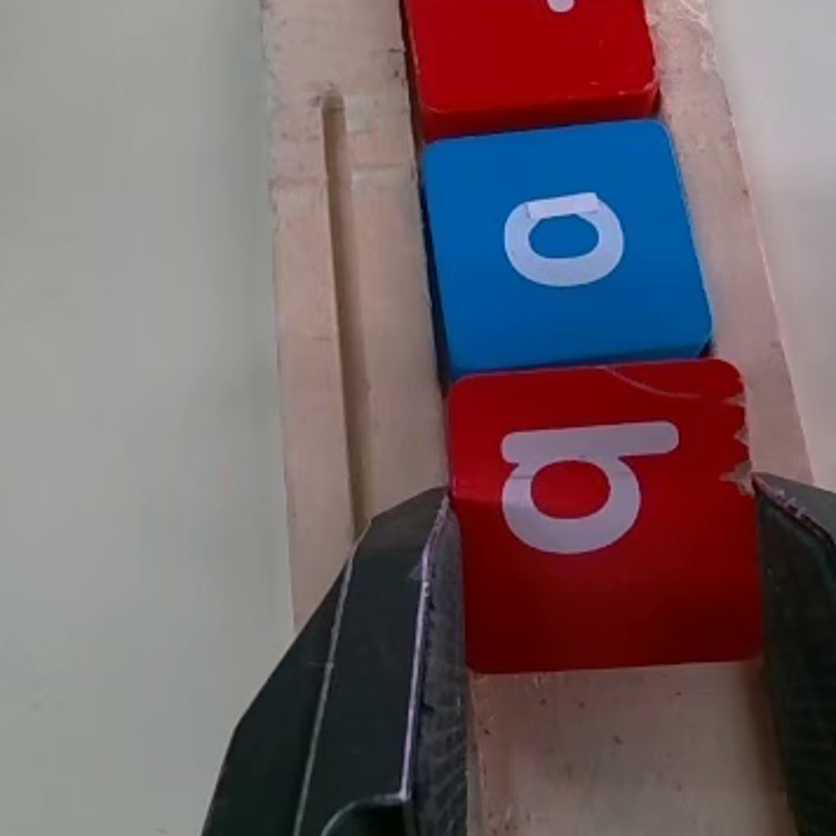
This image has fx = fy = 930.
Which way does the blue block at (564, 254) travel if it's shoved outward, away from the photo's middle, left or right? right
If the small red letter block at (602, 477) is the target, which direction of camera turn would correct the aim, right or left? right
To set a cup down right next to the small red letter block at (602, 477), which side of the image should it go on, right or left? right
